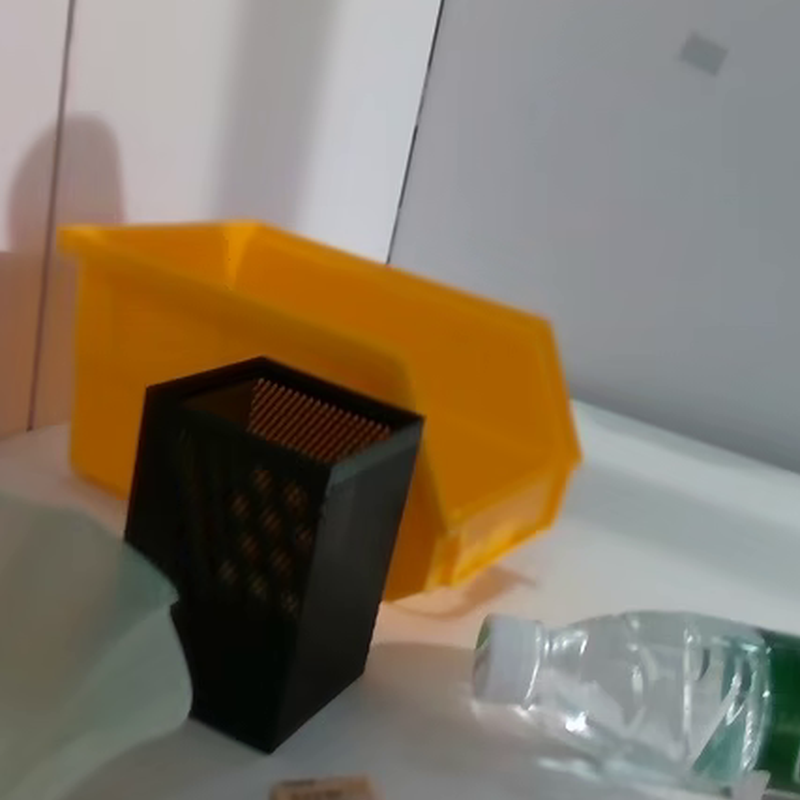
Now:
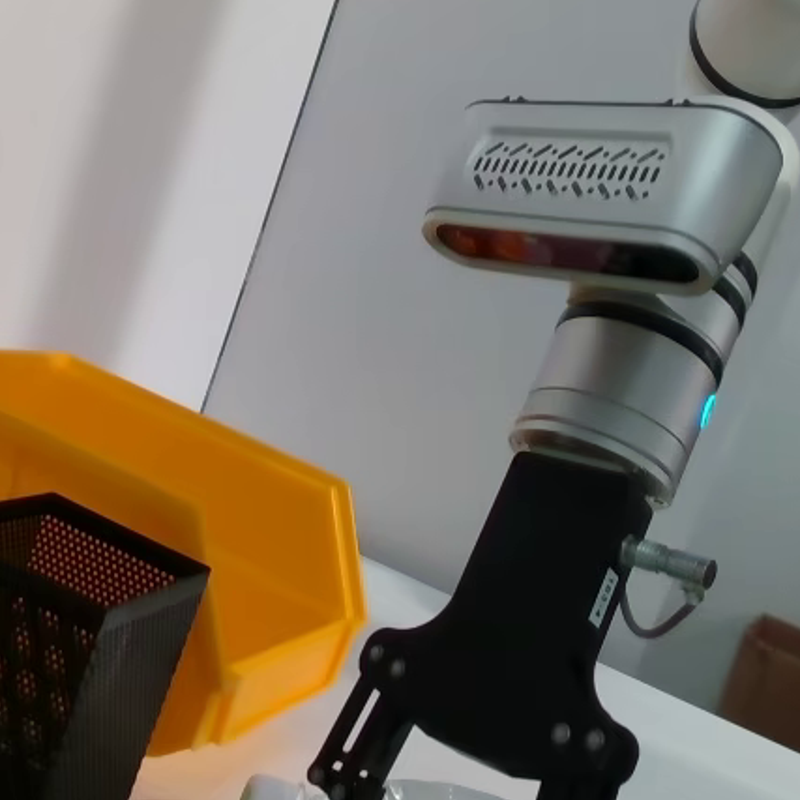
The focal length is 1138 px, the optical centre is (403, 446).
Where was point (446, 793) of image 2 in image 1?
[687, 622]
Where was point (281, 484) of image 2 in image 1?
[482, 327]
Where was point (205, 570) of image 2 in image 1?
[419, 419]
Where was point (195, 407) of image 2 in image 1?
[383, 259]
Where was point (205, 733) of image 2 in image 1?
[435, 577]
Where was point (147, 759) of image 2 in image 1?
[383, 604]
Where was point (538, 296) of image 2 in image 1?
[735, 97]
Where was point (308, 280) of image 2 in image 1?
[483, 114]
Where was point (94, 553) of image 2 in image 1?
[310, 411]
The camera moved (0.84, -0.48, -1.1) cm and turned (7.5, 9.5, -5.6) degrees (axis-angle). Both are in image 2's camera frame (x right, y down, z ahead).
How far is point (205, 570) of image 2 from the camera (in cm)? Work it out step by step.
Match in image 1: (419, 419)
Lens distortion: small
With the camera's turn undone = (419, 419) rotated by (-7.5, -9.5, 5.6) degrees = (224, 561)
Disparity in x = 224 - 205 = 19 px
Pixels from centre = 224 - 403 = -179 px
Depth = (focal length * move right - pixels from centre * move ahead) / disparity = (1138 * 0.84 - (-179) * (-1.1)) / 19 = (955.92 - 196.9) / 19 = 759.02 / 19 = 39.9 cm
